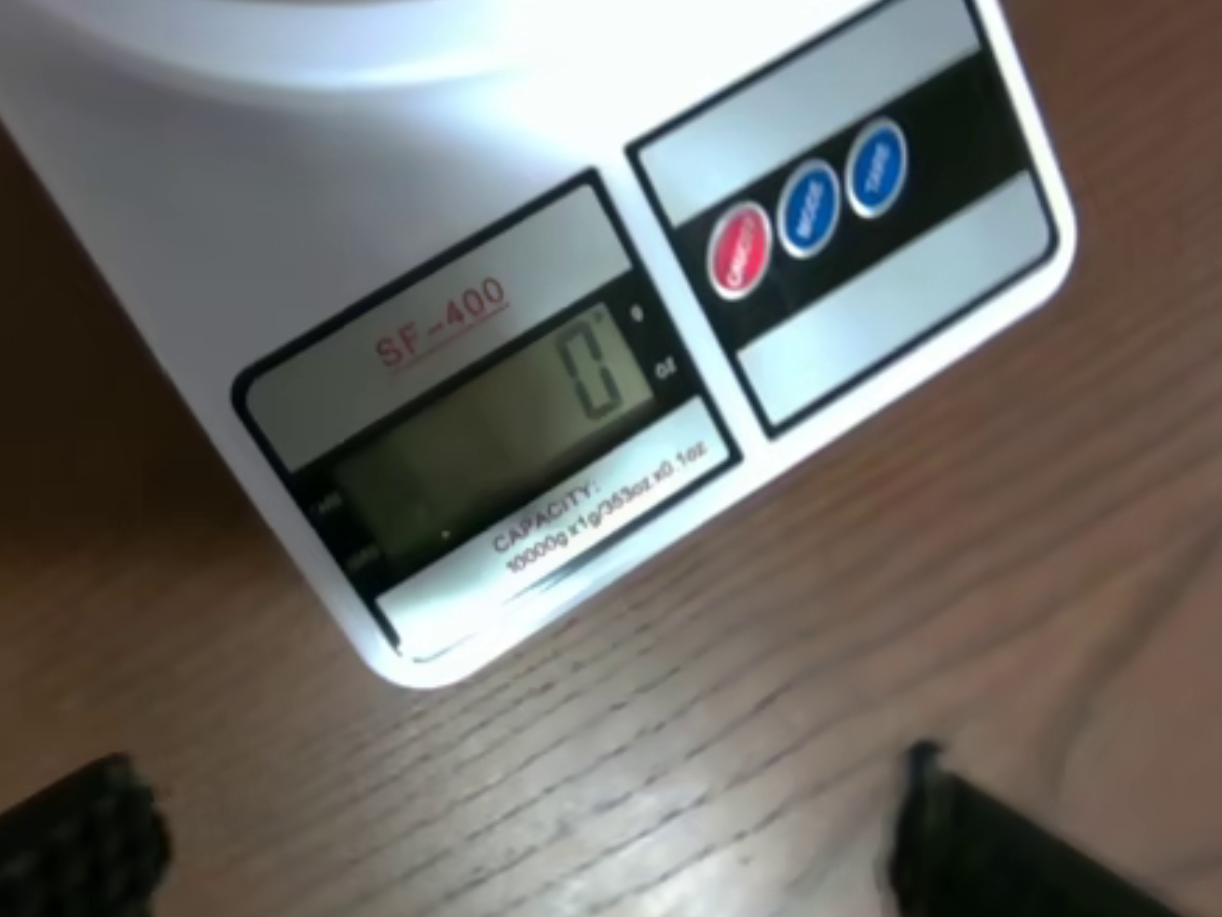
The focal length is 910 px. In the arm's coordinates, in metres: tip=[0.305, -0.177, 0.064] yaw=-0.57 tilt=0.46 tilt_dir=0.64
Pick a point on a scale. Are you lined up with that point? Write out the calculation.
Scale: pixel (538, 244)
Spot straight below the gripper: (463, 688)
Gap right in the image ≈ 0.011 m
Gap up in the image ≈ 0.072 m
Image right, in the arm's axes = (cos(yaw), sin(yaw)) = (cos(-0.57), sin(-0.57)) = (0.842, -0.540)
Image up, in the arm's axes = (-sin(yaw), cos(yaw)) = (0.540, 0.842)
Move = gap right × image right + gap up × image up = 0.011 × (0.842, -0.540) + 0.072 × (0.540, 0.842) = (0.048, 0.055) m
Target = tip + move = (0.305, -0.177) + (0.048, 0.055) = (0.353, -0.122) m
Distance to move = √(0.048² + 0.055²) = 0.073 m
Lined up (within 0.02 m)? 0.073 ≥ 0.02, so no
